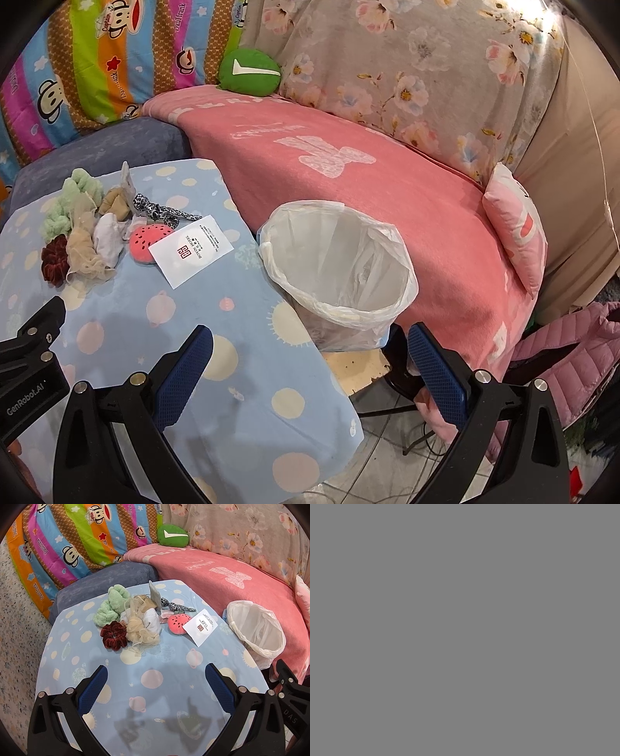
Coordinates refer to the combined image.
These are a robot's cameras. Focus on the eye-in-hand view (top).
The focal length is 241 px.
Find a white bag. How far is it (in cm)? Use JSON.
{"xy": [337, 272], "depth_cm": 52.0}
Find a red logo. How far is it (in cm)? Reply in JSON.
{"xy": [184, 252], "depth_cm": 29.0}
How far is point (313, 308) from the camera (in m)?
0.286
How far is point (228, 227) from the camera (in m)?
0.373
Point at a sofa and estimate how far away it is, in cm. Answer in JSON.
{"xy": [349, 155], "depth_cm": 62.5}
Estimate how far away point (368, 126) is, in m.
0.968
